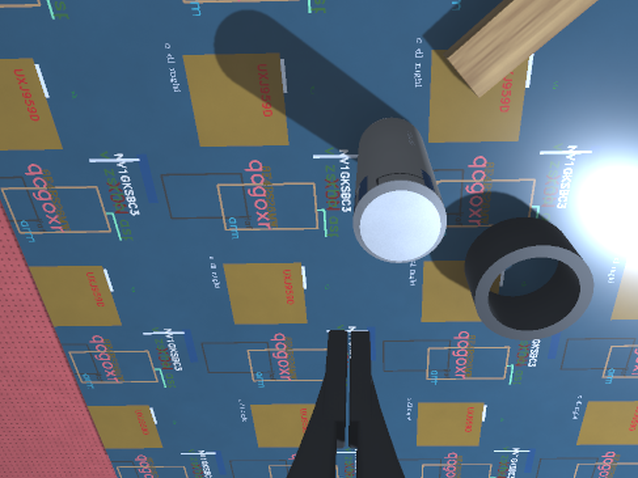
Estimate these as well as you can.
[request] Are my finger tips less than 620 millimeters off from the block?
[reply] yep
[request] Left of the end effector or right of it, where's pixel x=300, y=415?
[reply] Going by the photo, left.
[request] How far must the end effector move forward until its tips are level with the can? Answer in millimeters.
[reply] About 101 millimeters, forward only.
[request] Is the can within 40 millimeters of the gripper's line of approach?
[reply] yep
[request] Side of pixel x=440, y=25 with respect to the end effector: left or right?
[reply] Going by the photo, right.
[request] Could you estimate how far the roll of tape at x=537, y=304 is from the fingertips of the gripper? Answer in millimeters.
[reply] The roll of tape is 313 millimeters away.
